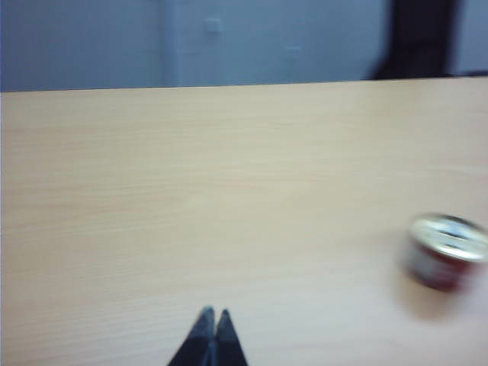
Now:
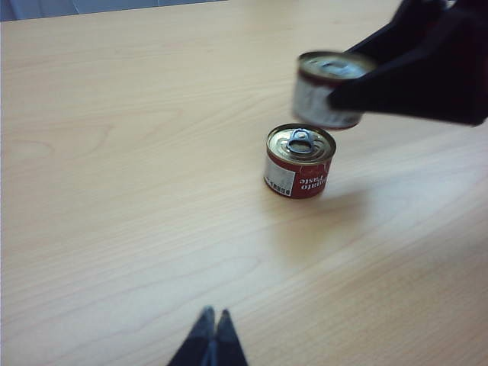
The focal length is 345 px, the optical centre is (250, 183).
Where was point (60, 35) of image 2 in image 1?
[221, 102]
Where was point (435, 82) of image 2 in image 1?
out of view
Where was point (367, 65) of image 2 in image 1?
out of view
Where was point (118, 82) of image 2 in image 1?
[269, 149]
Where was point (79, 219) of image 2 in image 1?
[242, 268]
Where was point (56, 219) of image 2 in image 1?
[224, 264]
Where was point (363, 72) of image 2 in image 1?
out of view
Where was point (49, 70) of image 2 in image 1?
[214, 132]
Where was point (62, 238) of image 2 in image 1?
[229, 282]
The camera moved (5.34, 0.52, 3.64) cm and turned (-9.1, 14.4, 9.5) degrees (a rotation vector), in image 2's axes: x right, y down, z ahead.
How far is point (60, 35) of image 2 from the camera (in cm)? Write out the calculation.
In image 1: (221, 102)
Lens distortion: small
With the camera's turn undone = (221, 102) rotated by (9.1, -14.4, -9.5) degrees = (106, 49)
Parallax in x = 106 − 60 = 46 px
Pixels from centre = 106 − 250 = -144 px
Depth = (focal length × move right − pixels from centre × move ahead) ÷ parallax = (345 × 5.34 − (-144) × 3.64) ÷ 46 = (1842.3 − (-524.16)) ÷ 46 = 2366.46 ÷ 46 = 51.4 cm
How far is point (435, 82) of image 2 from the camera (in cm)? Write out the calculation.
In image 1: out of view, so can't triangulate
Depth ≈ 20.6 cm
